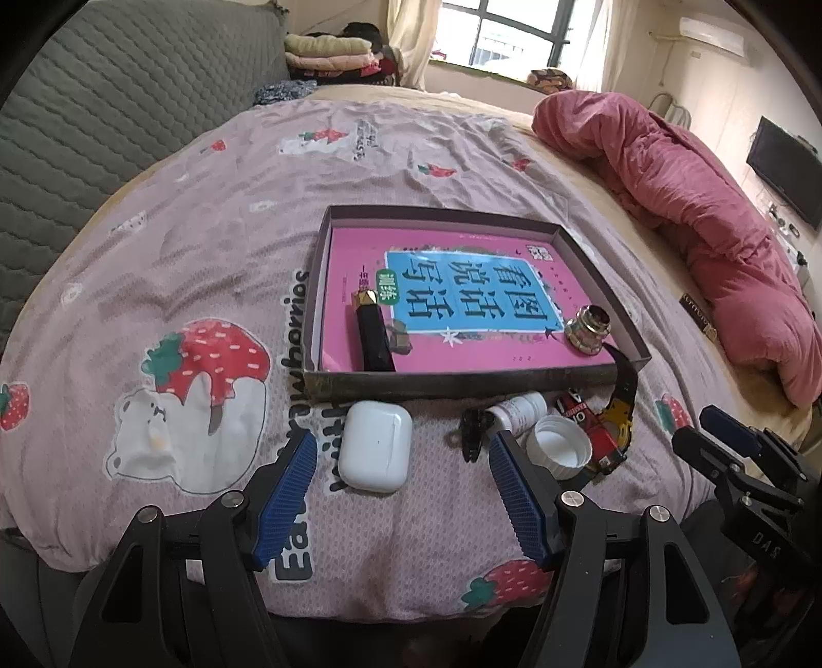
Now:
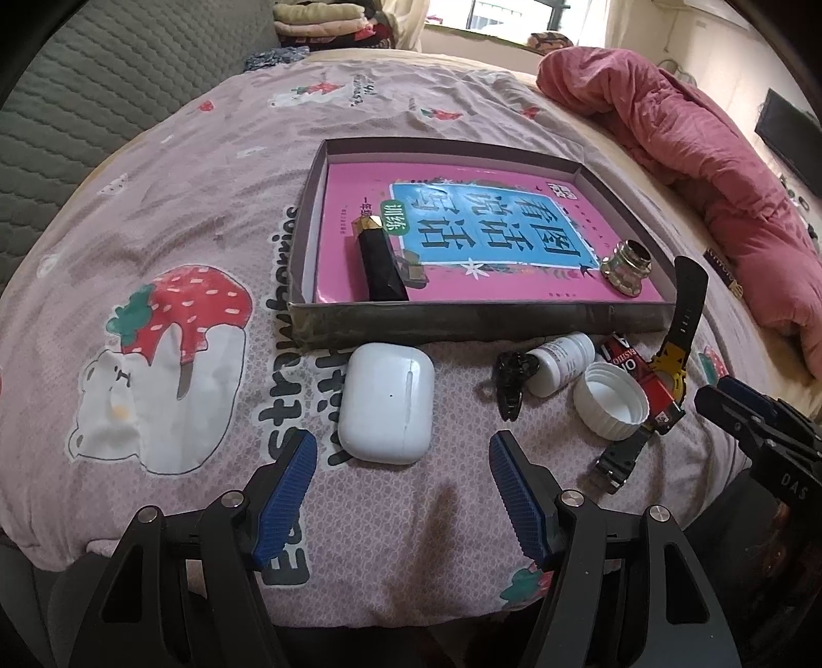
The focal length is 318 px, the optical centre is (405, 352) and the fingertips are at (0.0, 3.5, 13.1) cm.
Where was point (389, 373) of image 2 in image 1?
[377, 425]
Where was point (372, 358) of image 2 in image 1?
[365, 412]
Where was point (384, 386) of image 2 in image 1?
[373, 434]
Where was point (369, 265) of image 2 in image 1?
[365, 339]
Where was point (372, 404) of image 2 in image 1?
[364, 446]
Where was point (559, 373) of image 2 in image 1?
[511, 427]
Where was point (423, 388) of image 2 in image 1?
[402, 436]
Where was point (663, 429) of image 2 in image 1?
[606, 471]
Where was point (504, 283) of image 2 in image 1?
[474, 350]
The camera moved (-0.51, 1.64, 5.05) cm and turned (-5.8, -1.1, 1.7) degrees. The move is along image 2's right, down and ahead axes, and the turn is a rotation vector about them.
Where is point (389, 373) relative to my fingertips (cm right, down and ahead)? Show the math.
In image 1: (377, 425)
Lens distortion: too large to triangulate
Estimated depth ~ 15.1 cm
Right of the camera = (x - centre x) * depth / focal length = (389 - 405) * 15.1 / 318 = -0.8 cm
Down from the camera = (y - centre y) * depth / focal length = (373 - 352) * 15.1 / 318 = 1.0 cm
From the fingertips = (right, down, depth) - fingertips = (-0.8, 1.0, 15.1) - (0.0, 3.5, 13.1) = (-0.8, -2.5, 2.0) cm
If I closed now, would that point be between the fingertips? no
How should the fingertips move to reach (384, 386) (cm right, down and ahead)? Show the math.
In image 1: (373, 434)
Lens distortion: too large to triangulate
Estimated depth ~ 14.8 cm
Right of the camera = (x - centre x) * depth / focal length = (384 - 405) * 14.8 / 318 = -1.0 cm
Down from the camera = (y - centre y) * depth / focal length = (386 - 352) * 14.8 / 318 = 1.6 cm
From the fingertips = (right, down, depth) - fingertips = (-1.0, 1.6, 14.8) - (0.0, 3.5, 13.1) = (-1.0, -1.9, 1.7) cm
If I closed now, would that point be between the fingertips? no
